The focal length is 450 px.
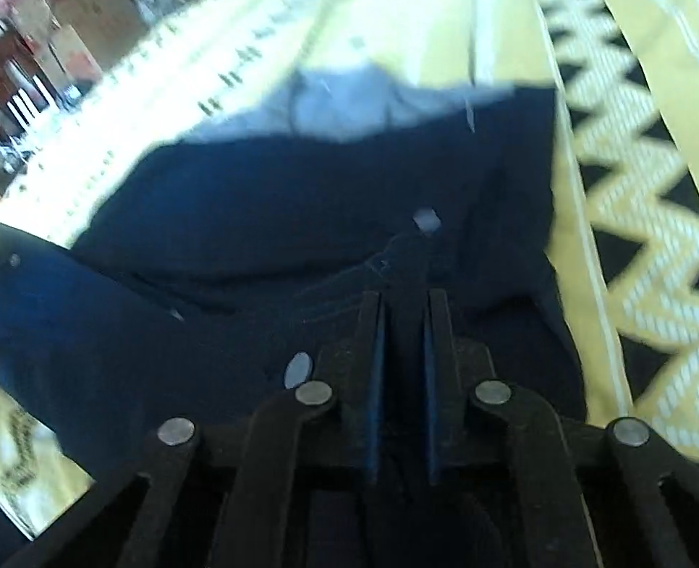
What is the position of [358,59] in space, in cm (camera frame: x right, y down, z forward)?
(0.7, -30.2, 54.8)

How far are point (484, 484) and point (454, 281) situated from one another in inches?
8.06

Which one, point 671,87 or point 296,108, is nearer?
point 671,87

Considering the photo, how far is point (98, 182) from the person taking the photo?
641mm

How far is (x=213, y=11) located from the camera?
42.73 inches

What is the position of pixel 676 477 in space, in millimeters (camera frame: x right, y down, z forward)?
(50, 35, 52)

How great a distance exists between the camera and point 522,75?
1.305 feet

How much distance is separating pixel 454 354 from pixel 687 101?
36.3cm

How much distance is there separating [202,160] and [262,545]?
499mm

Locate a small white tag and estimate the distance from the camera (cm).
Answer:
[426, 218], 31.2 cm

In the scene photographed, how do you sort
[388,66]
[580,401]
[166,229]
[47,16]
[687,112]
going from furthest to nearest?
[47,16], [388,66], [166,229], [687,112], [580,401]

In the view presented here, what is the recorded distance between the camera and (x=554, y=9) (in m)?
0.438

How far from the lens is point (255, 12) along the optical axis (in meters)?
0.897

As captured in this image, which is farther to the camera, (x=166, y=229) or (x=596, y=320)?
(x=166, y=229)

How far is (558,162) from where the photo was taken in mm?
308

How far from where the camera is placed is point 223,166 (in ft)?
1.516

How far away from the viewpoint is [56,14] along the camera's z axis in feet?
4.505

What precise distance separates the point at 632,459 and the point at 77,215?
734mm
